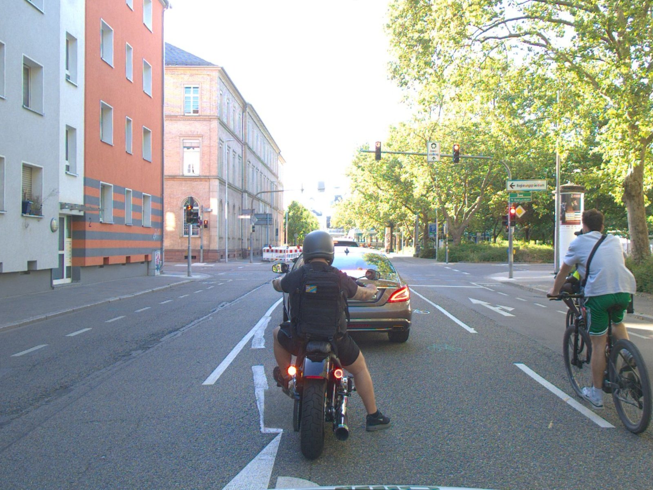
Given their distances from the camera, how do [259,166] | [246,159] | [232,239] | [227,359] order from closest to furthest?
[227,359] < [232,239] < [246,159] < [259,166]

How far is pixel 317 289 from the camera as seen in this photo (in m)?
4.82

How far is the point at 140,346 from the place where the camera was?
33.6ft

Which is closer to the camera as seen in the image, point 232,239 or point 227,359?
point 227,359

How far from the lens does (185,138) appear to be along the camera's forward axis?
4855cm

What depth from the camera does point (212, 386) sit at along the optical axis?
7.27m

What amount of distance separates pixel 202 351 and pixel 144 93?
2127 centimetres

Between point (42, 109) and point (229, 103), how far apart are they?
117ft

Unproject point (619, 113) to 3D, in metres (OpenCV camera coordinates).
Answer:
(9.06, -3.88, 20.02)

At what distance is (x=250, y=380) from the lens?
740cm

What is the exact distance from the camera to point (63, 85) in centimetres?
2046

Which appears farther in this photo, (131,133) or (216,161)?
(216,161)

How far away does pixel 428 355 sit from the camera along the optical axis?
903cm

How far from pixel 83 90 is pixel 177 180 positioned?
26.7 metres

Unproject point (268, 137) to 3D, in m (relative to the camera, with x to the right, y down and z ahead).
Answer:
(-6.81, -12.09, 78.01)

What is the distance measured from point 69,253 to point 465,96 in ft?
47.9

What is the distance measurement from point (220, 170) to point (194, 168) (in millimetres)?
4702

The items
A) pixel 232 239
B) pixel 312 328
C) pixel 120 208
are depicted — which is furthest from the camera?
pixel 232 239

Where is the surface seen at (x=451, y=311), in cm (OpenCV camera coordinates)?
(287, 145, 1495)

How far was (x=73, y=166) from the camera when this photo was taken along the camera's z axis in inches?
850

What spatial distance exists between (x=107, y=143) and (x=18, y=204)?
25.0 ft

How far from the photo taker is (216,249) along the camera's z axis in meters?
48.4

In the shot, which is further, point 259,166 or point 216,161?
point 259,166
